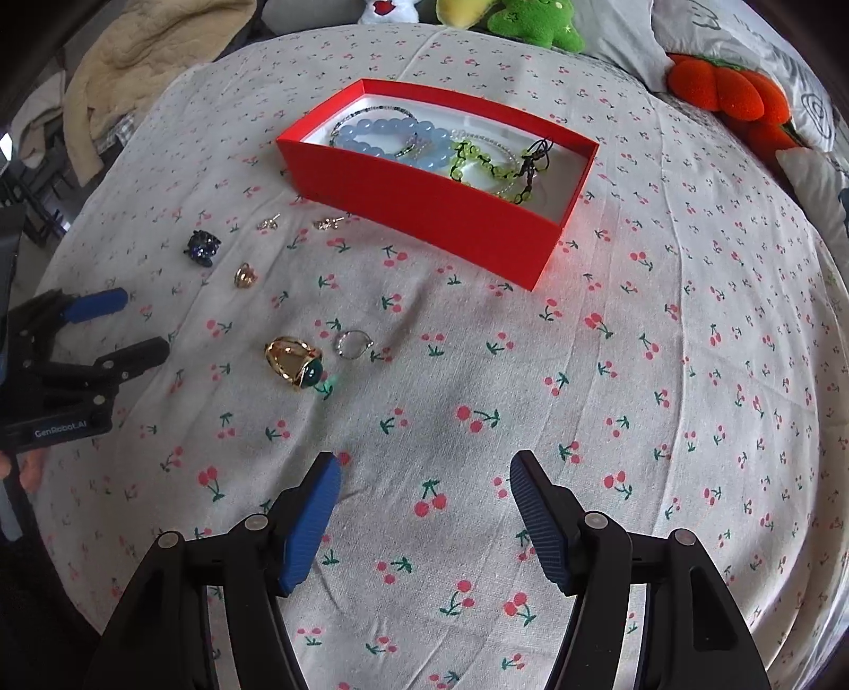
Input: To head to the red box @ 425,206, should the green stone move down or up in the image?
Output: Up.
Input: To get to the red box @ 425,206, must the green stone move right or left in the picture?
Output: Right.
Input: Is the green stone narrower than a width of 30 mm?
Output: Yes.
